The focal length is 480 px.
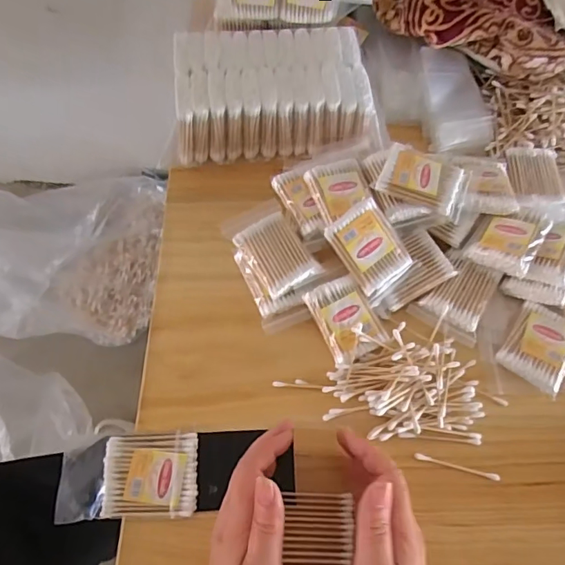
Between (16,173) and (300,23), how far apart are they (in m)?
0.876

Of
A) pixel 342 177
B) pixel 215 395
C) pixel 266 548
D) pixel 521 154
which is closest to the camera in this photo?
pixel 266 548

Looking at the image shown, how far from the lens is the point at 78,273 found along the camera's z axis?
92.7 centimetres

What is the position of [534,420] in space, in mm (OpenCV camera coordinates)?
(222, 122, 427)

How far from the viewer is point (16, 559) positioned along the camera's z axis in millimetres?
444

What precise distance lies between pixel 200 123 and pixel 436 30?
28.1 cm

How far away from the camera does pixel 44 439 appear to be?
77.9cm

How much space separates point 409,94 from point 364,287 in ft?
0.848

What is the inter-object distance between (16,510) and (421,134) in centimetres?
57.6

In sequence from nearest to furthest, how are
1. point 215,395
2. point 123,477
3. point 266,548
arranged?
point 266,548 → point 123,477 → point 215,395

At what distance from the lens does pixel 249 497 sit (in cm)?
32.3

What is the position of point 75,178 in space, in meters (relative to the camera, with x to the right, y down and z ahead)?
(-0.493, -0.248, 1.154)

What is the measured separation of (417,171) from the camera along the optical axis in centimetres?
46.4

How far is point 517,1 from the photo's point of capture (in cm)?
55.0

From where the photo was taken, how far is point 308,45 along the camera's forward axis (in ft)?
1.672

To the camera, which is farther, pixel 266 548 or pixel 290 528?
pixel 290 528

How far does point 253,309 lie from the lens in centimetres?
45.7

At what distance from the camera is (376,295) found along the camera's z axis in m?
0.455

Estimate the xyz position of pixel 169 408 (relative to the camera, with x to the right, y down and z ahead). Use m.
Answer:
(-0.098, 0.109, 0.420)

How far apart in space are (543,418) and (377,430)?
0.151 metres

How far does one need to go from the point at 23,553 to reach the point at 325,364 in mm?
331

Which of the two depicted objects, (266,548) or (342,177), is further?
(342,177)

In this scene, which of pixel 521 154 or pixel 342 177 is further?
pixel 521 154
